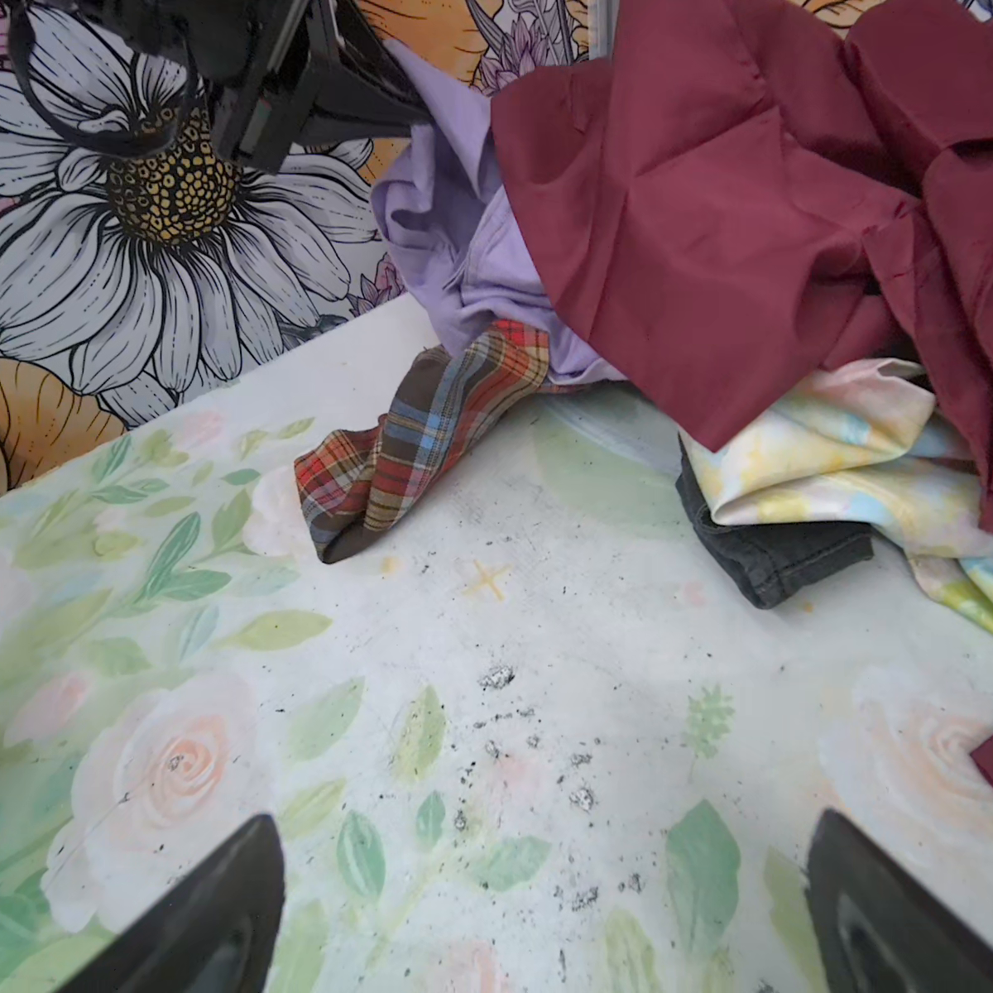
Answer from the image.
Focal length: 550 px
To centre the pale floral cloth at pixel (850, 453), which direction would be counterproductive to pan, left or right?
left
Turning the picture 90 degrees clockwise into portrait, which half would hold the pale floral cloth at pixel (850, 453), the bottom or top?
bottom
